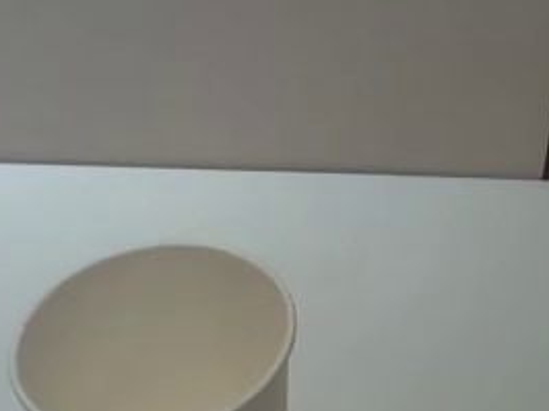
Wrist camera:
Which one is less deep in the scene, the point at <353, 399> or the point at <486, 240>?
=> the point at <353, 399>
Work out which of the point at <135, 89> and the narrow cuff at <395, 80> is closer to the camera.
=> not in frame
